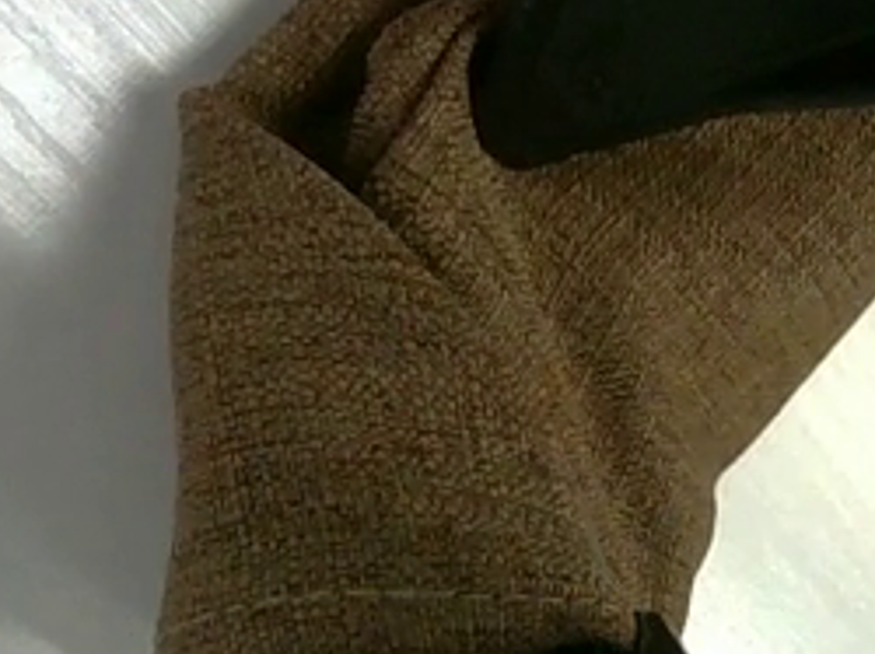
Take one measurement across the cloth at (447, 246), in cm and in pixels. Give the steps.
True span ≈ 7.9 cm
Edges: (237, 64), (715, 480)
Apparent span = sqrt((715 - 237)^2 + (480 - 64)^2) = 634 px
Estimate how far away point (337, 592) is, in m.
0.129
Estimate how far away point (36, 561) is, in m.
0.156
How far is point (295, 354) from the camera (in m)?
0.136
